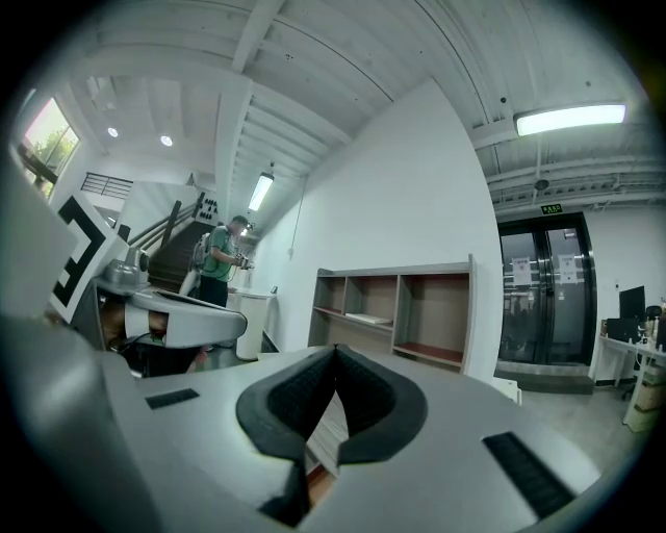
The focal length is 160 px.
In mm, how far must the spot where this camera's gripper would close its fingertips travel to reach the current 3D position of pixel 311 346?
1017

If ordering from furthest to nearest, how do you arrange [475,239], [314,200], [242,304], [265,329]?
[265,329] → [314,200] → [242,304] → [475,239]

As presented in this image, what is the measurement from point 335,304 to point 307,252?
28.04 inches

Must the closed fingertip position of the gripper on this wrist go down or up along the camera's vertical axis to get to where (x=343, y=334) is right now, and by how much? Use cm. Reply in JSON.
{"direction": "down", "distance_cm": 35.7}

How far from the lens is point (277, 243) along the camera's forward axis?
251.5cm

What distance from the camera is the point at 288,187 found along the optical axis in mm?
2461

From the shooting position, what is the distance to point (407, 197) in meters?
0.759

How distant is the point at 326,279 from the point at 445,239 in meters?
0.762

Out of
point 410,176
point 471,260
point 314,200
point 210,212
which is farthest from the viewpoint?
point 210,212

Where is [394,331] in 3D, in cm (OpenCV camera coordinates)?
(22.0, 23.5, 53.6)

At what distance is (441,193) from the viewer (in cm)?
60.7

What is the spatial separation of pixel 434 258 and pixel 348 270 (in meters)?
0.542

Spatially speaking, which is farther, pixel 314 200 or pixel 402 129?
pixel 314 200

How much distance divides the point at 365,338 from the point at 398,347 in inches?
11.43

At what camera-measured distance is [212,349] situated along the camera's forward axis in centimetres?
139.3

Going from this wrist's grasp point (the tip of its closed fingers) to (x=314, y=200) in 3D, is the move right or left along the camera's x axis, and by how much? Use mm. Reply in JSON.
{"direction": "left", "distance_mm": 225}

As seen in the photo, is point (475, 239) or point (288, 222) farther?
point (288, 222)

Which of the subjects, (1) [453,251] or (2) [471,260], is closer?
(2) [471,260]

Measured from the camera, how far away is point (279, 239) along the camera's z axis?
95.91 inches

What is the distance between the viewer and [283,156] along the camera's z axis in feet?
5.928

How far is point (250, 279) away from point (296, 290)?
2.807 m

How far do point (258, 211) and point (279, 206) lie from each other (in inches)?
26.06

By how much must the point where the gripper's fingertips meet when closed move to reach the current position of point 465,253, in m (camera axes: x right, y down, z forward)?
(0.506, -0.108, 0.393)

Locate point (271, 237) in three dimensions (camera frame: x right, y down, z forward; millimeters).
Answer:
(-1291, -604, 3002)

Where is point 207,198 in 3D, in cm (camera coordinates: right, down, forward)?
(-520.0, -283.7, 505.5)

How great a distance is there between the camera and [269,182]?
186.4 cm

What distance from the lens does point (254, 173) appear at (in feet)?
6.940
